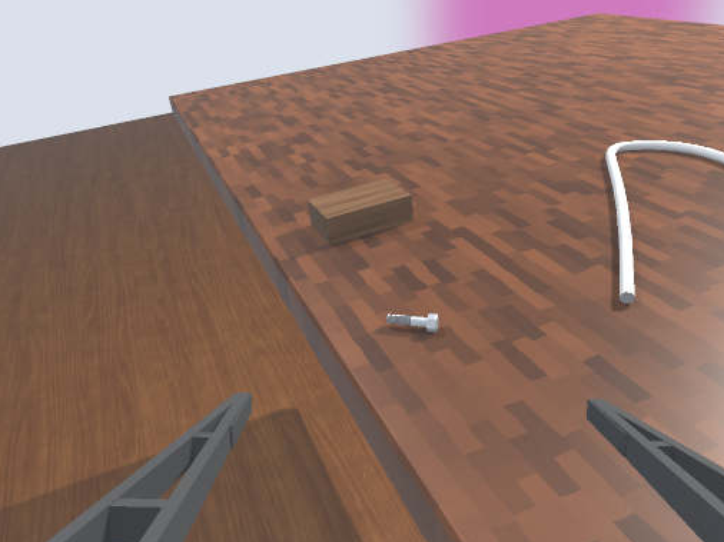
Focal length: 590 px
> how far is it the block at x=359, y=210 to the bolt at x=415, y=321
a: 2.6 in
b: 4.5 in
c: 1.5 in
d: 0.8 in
b
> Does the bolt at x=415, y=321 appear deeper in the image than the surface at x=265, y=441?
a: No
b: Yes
a
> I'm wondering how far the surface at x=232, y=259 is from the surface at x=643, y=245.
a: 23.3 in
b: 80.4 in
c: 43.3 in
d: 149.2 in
b
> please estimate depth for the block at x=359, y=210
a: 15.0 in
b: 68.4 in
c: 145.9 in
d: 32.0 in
a
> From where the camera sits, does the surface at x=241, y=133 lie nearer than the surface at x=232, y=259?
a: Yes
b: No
a
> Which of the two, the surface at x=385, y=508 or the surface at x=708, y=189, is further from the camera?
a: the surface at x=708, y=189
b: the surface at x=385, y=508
b
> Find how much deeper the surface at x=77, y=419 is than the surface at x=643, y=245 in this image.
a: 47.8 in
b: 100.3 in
a
